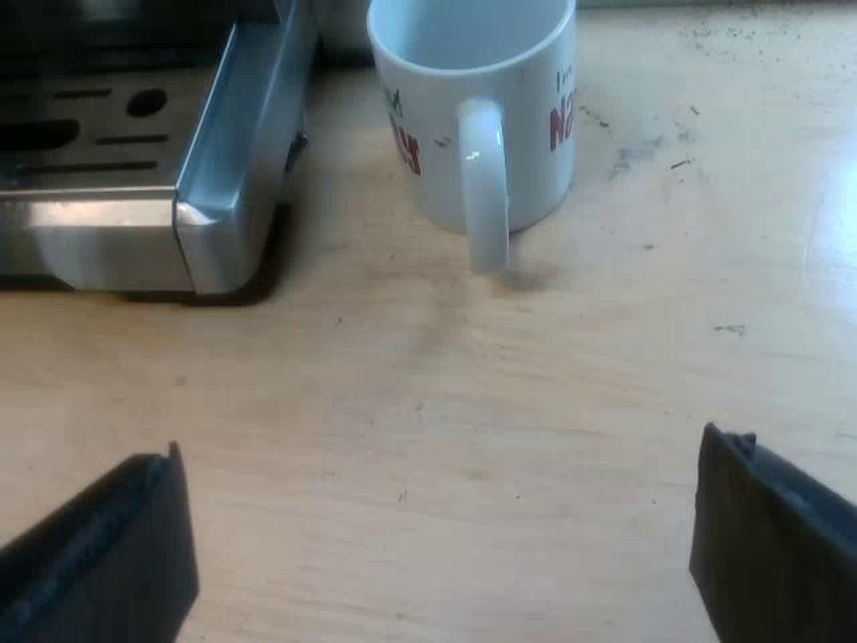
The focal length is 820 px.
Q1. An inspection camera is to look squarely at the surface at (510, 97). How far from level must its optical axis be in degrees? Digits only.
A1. 1

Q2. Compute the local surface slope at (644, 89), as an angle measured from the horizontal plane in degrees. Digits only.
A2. 0

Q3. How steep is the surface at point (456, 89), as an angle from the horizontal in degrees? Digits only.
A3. 83

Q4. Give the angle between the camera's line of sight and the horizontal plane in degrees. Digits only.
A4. 55

